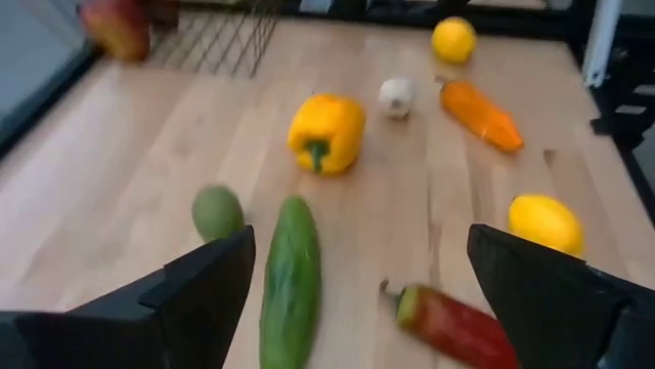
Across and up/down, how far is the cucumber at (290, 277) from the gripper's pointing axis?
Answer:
left 42 mm, down 101 mm
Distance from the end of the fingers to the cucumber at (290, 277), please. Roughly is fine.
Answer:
about 167 mm
